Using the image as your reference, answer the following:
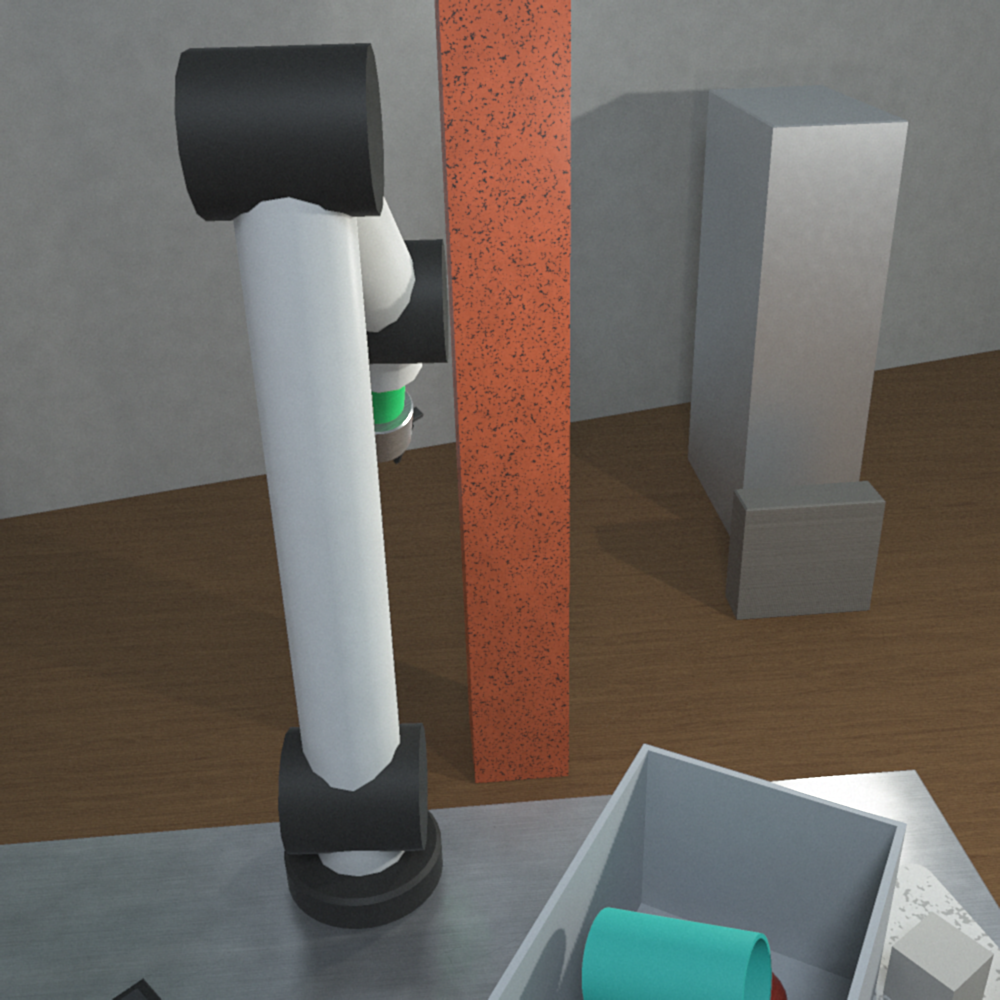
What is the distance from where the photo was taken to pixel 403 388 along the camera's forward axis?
1.053 meters

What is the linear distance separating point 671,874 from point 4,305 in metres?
2.660

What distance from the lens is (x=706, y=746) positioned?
2297 millimetres

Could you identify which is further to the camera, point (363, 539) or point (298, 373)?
point (363, 539)

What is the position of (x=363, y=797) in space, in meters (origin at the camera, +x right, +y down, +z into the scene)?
(-0.110, 0.240, 0.913)

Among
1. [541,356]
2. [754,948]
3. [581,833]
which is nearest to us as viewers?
[754,948]

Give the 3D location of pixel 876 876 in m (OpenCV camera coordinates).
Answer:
(0.278, 0.278, 0.834)

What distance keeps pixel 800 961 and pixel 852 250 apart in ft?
6.693

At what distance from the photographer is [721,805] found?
0.874 meters

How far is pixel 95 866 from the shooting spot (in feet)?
3.350

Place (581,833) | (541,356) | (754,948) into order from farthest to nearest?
(541,356) → (581,833) → (754,948)

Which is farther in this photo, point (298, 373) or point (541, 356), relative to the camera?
point (541, 356)

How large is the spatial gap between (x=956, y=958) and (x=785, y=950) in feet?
0.426

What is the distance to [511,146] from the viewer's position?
5.433ft

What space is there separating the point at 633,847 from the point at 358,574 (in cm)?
31.5

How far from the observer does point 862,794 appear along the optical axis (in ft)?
3.533

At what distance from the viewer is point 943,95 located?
367.4 cm

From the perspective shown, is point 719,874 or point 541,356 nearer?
point 719,874

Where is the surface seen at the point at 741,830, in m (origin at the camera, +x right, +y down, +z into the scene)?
(0.187, 0.256, 0.875)

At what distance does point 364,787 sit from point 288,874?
0.124 metres

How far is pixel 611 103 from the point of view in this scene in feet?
10.869

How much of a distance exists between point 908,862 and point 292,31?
2637 millimetres

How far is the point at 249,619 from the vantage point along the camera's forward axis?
2.752m
